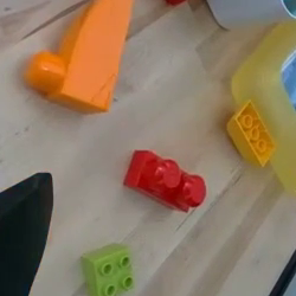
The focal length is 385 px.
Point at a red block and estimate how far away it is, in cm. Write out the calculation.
Pixel: (163, 178)
Endpoints: (129, 163), (205, 200)
Apparent size = √((205 - 129)² + (200 - 163)²) = 85 px
Physical size ≈ 7.0 cm
Depth = focal length · physical size / apparent size = 385 · 7.0 / 85 = 31.7 cm
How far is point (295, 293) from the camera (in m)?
0.448
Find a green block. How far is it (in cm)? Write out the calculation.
Pixel: (110, 270)
Endpoints: (85, 278), (132, 266)
Apparent size = √((132 - 85)² + (278 - 266)²) = 49 px
Physical size ≈ 3.6 cm
Depth = focal length · physical size / apparent size = 385 · 3.6 / 49 = 28.3 cm
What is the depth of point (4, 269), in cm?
7.8
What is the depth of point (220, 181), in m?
0.388
